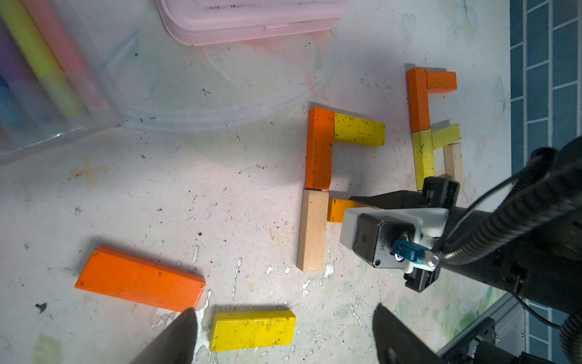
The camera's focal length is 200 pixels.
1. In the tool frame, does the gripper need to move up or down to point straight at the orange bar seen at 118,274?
The gripper should go down.
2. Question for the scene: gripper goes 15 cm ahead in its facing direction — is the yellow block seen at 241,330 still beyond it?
no
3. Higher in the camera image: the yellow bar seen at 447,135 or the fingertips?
The yellow bar seen at 447,135 is higher in the camera image.
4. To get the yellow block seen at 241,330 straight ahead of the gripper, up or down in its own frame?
Shift down.
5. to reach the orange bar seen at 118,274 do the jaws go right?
no
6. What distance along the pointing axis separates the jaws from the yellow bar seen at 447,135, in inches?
About 11.7 in along the axis.
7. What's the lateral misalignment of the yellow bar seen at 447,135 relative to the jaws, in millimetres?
My estimate is 284 mm to the right.
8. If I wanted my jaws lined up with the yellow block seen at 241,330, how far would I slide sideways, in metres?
Best guess: 0.044 m to the left.
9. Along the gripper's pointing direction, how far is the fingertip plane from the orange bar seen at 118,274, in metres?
Roughly 0.054 m ahead of the tips.
